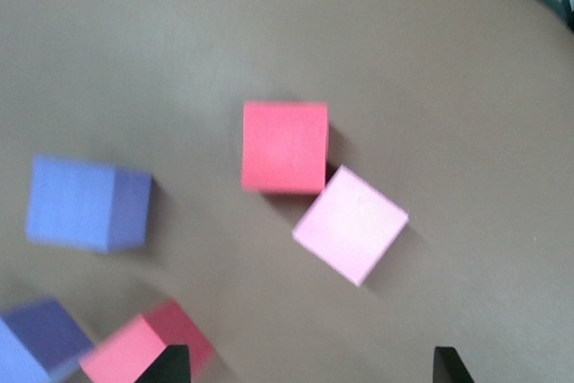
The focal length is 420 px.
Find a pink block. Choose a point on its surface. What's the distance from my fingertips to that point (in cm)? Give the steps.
Where the fingertips would meet: pixel (311, 370), depth ≈ 16.4 cm
Pink block: pixel (351, 224), depth ≈ 29.8 cm
Forward = object depth - fingertip depth = 29.8 - 16.4 = 13.4 cm
Right of the fingertips ≈ 2.1 cm
Down from the fingertips ≈ -5.4 cm
Total distance = √(forward² + right² + down²) = √(13.4² + 2.1² + (-5.4)²) = 14.6 cm
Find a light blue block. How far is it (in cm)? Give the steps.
Location: (91, 206)
Opposite edges: (83, 248), (94, 162)
Apparent span = √((94 - 83)² + (248 - 162)²) = 87 px
Real span ≈ 6.3 cm
Distance from the camera = focal length × real span / apparent span = 420 × 6.3 / 87 = 30.4 cm
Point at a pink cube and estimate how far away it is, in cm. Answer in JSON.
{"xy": [116, 363], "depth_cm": 29.9}
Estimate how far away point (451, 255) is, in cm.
35.8
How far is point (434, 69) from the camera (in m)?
0.353
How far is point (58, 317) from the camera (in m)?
0.347
